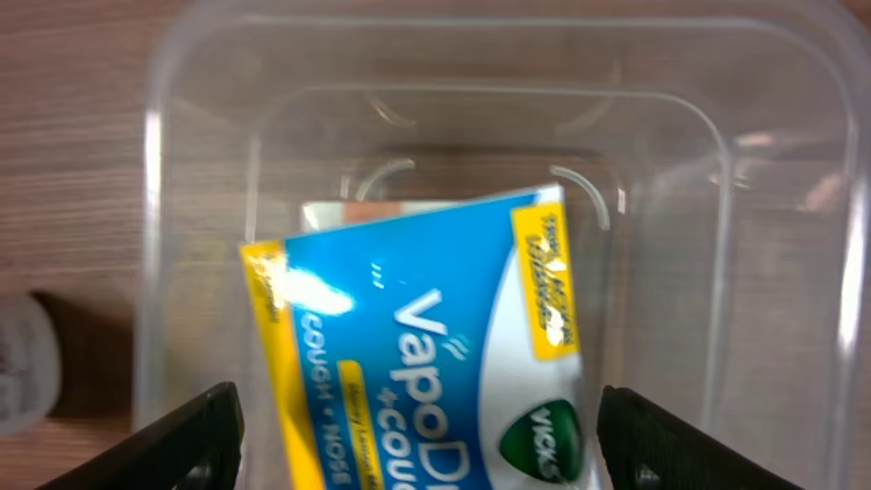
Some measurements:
How far sideways, vertically and forward or back is the container near (675, 104) from the tool tip?
A: 94 mm right, 50 mm down, 106 mm forward B: 94 mm right, 50 mm up, 106 mm forward C: 94 mm left, 50 mm down, 106 mm forward D: 94 mm left, 50 mm up, 106 mm forward

B: 94 mm right, 50 mm up, 106 mm forward

